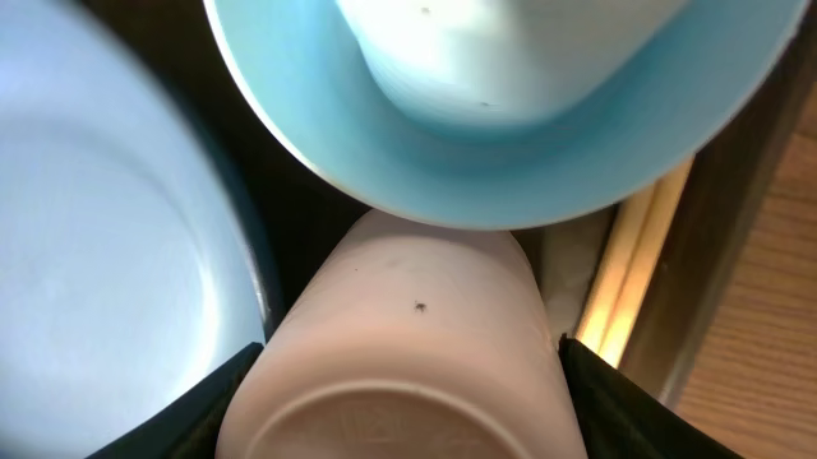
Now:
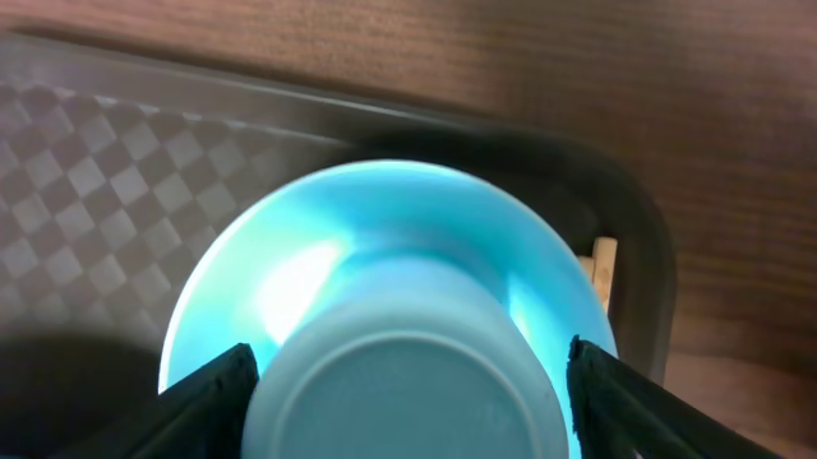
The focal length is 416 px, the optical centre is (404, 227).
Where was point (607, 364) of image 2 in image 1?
on the gripper
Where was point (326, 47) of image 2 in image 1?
out of view
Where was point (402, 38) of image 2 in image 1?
out of view
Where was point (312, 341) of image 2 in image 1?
moved
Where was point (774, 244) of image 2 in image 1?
out of view
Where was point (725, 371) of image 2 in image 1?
out of view
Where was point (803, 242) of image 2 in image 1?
out of view
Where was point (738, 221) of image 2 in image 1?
out of view
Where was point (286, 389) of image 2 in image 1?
moved
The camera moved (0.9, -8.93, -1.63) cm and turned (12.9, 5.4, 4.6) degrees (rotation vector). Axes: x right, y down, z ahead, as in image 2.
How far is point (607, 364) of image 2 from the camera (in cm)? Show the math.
Same point in image 1: it moves with the camera, so can't triangulate
Depth ≈ 7.8 cm
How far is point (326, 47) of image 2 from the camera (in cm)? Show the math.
Same point in image 1: out of view, so can't triangulate
Depth ≈ 16.9 cm
